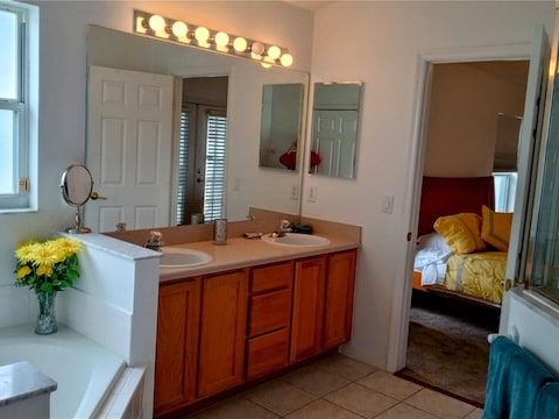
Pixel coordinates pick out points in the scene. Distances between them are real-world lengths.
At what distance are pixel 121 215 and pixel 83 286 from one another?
19.1 inches

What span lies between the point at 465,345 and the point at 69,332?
2871 millimetres

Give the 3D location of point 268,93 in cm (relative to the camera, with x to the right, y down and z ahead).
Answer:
(-7, -77, 363)

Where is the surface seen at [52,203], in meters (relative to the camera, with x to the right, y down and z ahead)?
(-1.06, -0.03, 2.55)

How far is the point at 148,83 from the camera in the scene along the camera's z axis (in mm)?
2866

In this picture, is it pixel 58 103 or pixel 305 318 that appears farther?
pixel 305 318

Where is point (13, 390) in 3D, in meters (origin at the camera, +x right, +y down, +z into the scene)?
(-0.51, 0.35, 1.04)

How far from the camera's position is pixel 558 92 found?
2.14 meters

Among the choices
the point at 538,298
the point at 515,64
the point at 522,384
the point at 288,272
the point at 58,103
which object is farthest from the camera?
the point at 515,64

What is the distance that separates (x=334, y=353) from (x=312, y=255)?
88 cm

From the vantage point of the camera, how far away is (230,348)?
290cm

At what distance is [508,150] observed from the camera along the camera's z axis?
20.0 ft

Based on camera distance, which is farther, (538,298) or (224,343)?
(224,343)

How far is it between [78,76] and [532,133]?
201 cm

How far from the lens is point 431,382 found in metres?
3.40

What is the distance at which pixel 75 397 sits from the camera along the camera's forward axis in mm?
2168

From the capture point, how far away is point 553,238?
2.24 m

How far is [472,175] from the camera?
5.73 meters

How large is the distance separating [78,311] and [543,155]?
2099 mm

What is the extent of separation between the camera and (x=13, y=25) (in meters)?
2.43

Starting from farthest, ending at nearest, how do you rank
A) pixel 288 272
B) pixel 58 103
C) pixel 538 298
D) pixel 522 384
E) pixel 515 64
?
pixel 515 64, pixel 288 272, pixel 58 103, pixel 538 298, pixel 522 384

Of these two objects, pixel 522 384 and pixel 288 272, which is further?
pixel 288 272

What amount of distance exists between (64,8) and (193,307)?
151 centimetres
